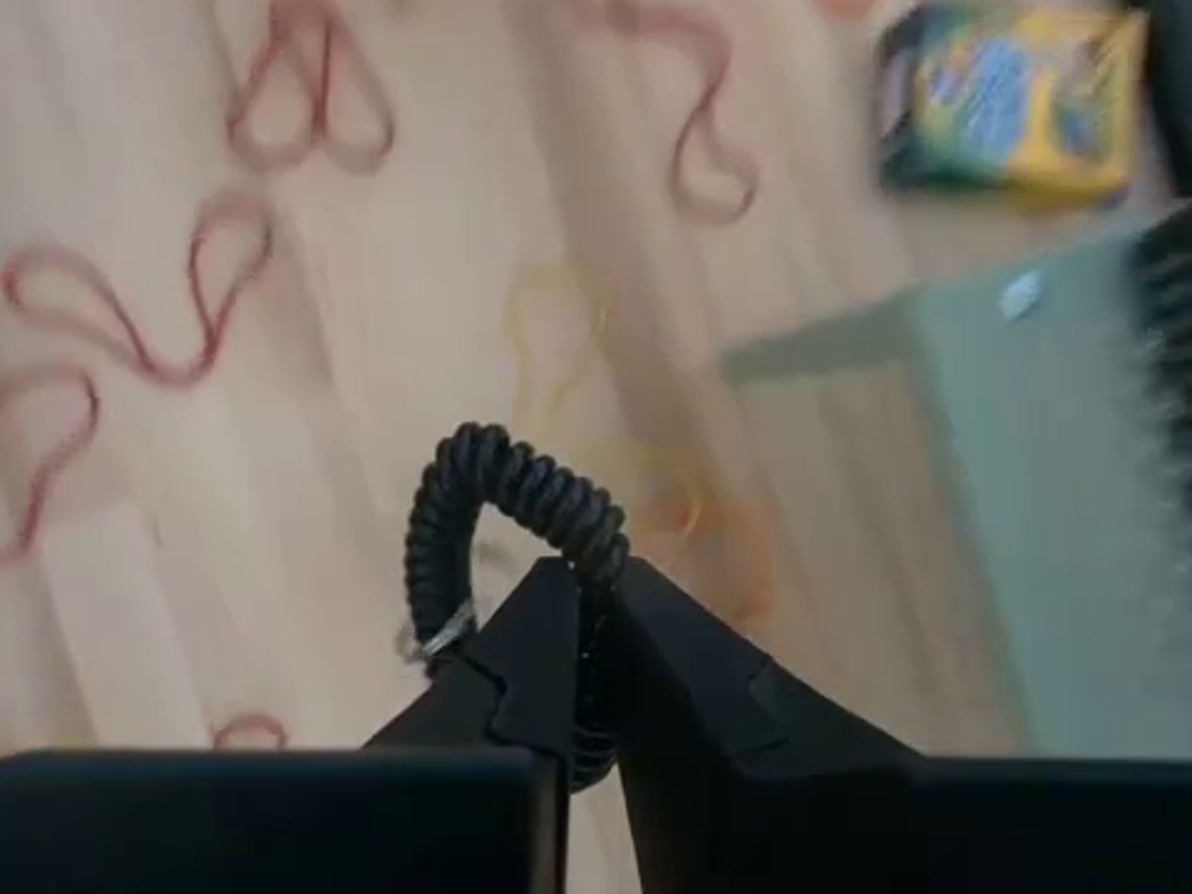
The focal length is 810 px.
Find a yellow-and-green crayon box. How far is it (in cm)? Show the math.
Position in the image: (1009, 83)
Endpoints: (877, 97), (1135, 108)
Size in the image = √((1135 − 877)² + (108 − 97)²) = 258 px
Actual size ≈ 10.8 cm
Depth = focal length × actual size ÷ size in the image = 810 × 10.8 ÷ 258 = 33.9 cm
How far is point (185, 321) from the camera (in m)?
0.328
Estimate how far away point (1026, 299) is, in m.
0.199
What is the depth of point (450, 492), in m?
0.100
